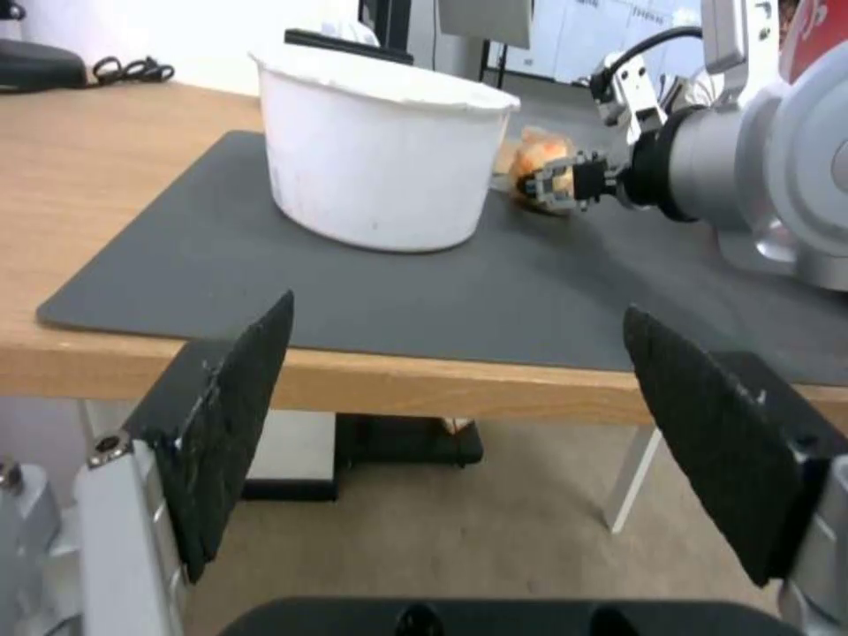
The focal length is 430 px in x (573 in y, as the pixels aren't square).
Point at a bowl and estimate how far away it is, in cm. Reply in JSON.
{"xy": [380, 168], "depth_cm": 31.2}
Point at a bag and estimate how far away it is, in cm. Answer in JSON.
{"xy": [539, 152], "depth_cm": 47.4}
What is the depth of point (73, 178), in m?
0.37
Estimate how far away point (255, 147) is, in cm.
51.6
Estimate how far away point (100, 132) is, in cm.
46.9
